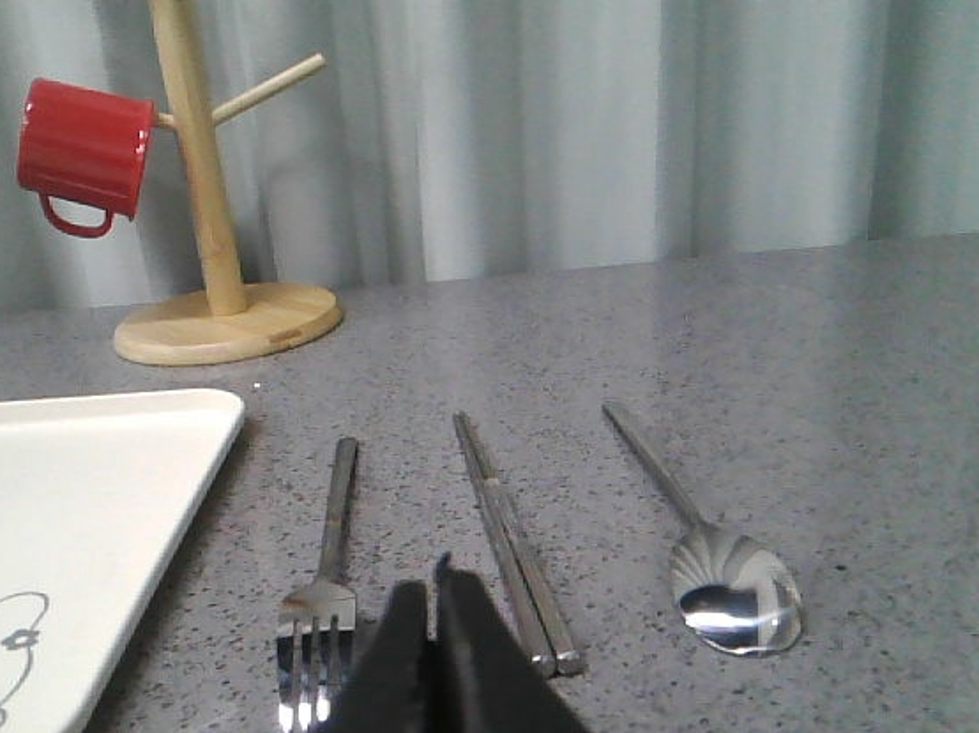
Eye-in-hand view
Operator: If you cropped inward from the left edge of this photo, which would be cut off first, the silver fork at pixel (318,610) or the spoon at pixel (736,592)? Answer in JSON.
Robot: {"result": "the silver fork"}
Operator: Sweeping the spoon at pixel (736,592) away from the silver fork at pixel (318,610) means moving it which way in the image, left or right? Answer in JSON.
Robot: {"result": "right"}
